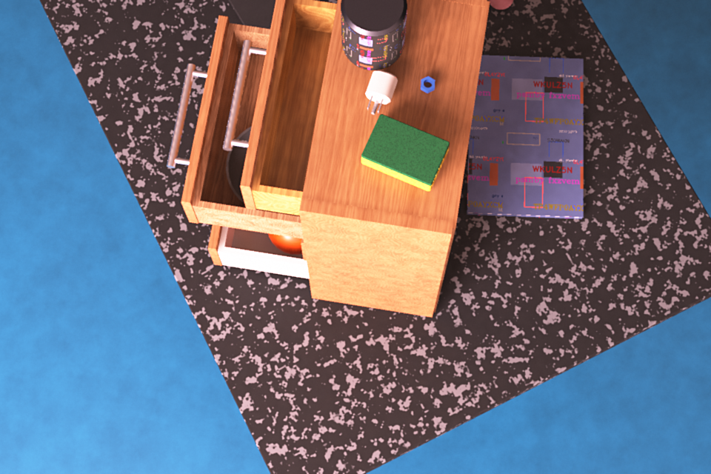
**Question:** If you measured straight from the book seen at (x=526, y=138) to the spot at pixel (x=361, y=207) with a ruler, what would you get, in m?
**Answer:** 0.57 m or so.

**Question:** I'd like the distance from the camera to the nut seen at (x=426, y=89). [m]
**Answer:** Around 1.69 m.

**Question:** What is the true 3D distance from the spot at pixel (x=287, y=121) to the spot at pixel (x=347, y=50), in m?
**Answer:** About 0.16 m apart.

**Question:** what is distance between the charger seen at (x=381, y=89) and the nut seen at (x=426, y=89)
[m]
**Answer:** Around 0.06 m, point to point.

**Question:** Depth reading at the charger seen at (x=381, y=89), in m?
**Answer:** Around 1.67 m.

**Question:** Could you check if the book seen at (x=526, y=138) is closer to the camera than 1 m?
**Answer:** no

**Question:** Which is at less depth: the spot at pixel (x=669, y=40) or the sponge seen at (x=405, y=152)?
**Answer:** The nearer one is the sponge seen at (x=405, y=152).

